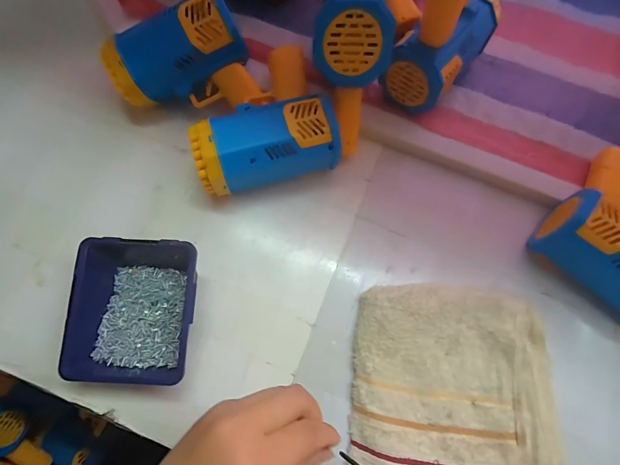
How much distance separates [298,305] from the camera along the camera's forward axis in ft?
1.139

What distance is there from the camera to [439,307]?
32.2 centimetres

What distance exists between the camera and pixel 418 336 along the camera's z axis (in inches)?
12.60

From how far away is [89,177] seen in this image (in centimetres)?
40.8

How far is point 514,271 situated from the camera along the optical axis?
1.196ft

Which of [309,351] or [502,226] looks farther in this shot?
[502,226]

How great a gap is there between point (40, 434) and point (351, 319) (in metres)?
0.740

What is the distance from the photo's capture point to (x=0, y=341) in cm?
33.3

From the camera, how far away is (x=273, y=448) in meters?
0.174

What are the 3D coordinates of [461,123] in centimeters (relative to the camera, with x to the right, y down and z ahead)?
(18.6, -13.3, 40.5)

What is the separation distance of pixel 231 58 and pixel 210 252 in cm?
22.7

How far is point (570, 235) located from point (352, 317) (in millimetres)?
225

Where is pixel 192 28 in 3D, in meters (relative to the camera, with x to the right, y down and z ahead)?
(-0.127, -0.221, 0.357)

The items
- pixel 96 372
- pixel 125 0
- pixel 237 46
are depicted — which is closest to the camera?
pixel 96 372

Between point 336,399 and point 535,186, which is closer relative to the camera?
point 336,399

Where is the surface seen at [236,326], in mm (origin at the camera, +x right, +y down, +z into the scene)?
(-76, 97, 339)

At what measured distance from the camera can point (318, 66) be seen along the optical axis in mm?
331

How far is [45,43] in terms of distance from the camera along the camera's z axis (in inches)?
18.96

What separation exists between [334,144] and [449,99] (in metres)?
0.176

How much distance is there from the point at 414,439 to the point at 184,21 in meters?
0.473

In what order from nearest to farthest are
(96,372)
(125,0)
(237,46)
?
(96,372) → (237,46) → (125,0)

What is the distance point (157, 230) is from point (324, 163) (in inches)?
7.93

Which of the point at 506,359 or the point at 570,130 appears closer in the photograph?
the point at 506,359
